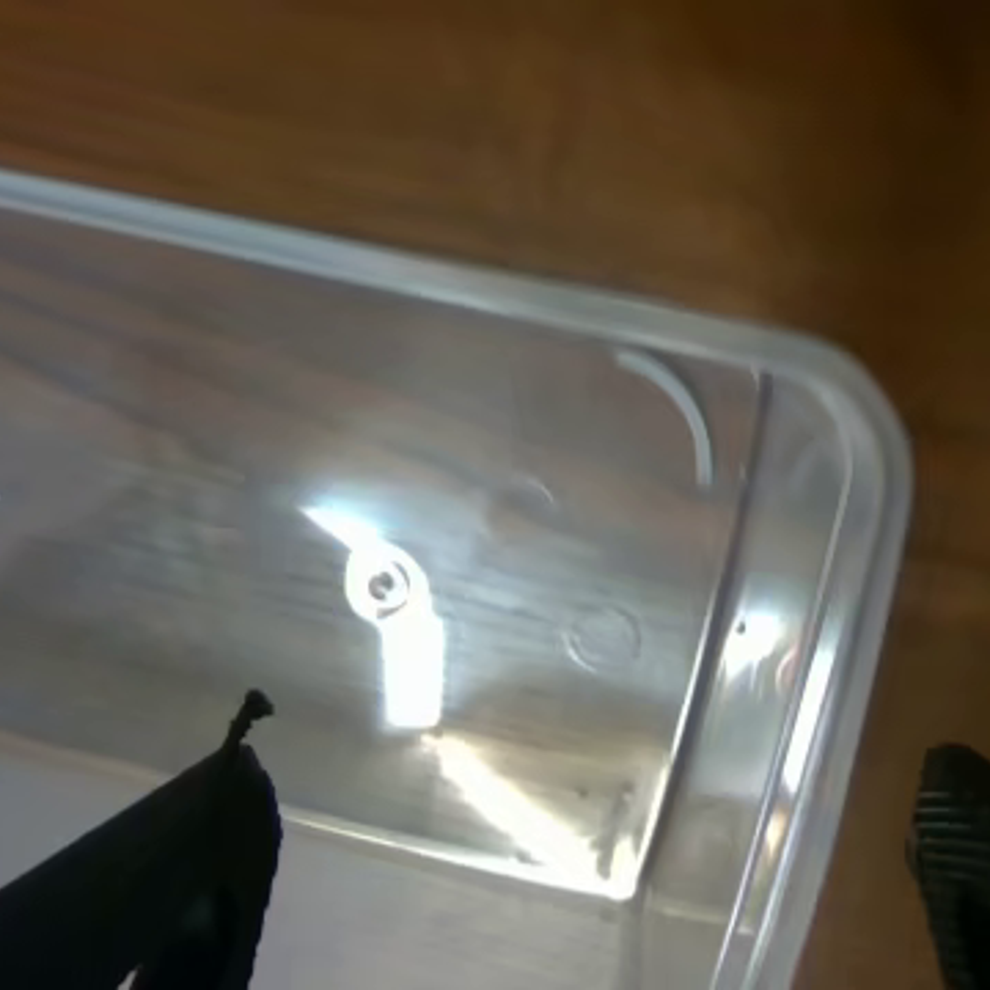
### In the approach direction, what's the distance between the fingertips and the container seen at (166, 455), in millimeters?
152 millimeters

### Quick one: lateral offset from the jaws to the container, in millimeters?
116 millimeters to the left

